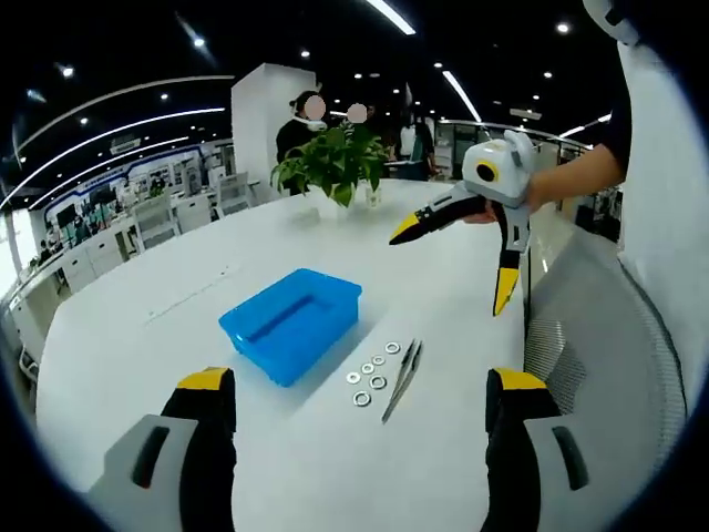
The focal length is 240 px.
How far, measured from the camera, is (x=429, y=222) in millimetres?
281

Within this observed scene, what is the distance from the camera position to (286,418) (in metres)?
0.197

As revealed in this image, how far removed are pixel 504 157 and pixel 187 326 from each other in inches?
19.92

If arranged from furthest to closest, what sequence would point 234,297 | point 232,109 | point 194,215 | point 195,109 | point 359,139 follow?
point 195,109
point 232,109
point 194,215
point 359,139
point 234,297

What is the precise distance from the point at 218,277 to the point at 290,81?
3.554 meters

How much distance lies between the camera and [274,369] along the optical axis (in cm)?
21.5

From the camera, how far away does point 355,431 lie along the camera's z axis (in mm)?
185

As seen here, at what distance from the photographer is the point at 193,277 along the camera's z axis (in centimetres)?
47.2

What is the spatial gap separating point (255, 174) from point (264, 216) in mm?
2589

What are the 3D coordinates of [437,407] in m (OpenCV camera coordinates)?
(0.081, 0.146, 0.202)

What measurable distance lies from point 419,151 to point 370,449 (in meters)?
2.081

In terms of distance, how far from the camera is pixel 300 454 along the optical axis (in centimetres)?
16.0

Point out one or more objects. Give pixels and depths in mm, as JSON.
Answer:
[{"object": "blue container", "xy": [291, 318], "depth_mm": 339}, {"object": "potted plant", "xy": [331, 165], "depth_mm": 666}]

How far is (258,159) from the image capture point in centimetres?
284.6

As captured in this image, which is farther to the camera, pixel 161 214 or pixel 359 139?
pixel 161 214

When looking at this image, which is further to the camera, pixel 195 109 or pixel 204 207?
pixel 195 109

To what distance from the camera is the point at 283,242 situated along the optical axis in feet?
2.111

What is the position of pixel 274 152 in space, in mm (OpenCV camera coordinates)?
(-1165, -1581, 2795)
